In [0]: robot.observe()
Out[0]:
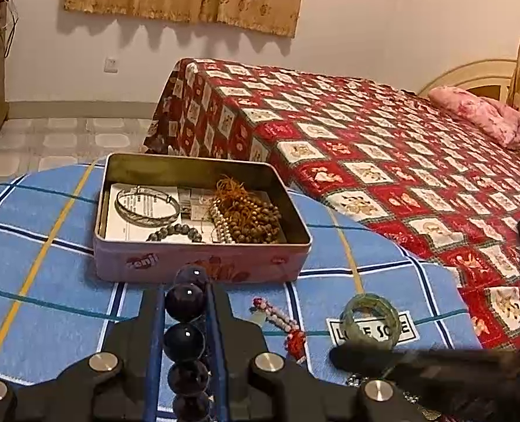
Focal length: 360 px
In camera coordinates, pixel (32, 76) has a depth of 5.6 ft.
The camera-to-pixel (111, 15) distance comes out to 5.7 ft.
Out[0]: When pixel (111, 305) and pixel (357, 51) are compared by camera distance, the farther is pixel (357, 51).
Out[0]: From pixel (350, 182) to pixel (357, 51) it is 7.7 ft.
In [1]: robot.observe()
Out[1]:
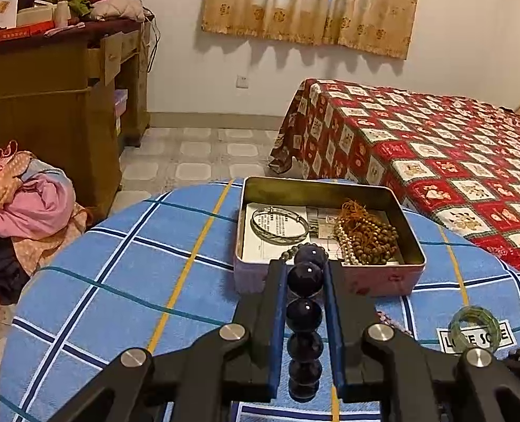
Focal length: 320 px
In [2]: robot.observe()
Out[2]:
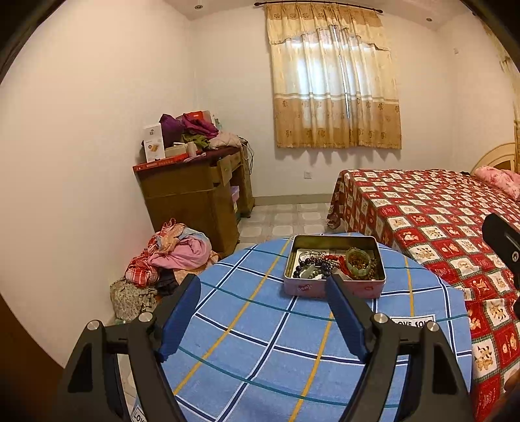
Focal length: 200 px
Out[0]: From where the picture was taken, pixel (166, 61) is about 6.8 ft away.
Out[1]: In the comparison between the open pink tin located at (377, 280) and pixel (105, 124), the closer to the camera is the open pink tin located at (377, 280).
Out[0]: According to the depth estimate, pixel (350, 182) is 2.0 ft from the camera.
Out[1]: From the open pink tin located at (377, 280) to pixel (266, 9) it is 6.5 ft.
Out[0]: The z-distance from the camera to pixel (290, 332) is 1.0 ft.
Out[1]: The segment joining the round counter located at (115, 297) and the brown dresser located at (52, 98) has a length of 3.2 ft.
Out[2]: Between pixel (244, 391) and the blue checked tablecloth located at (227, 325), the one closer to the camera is pixel (244, 391).
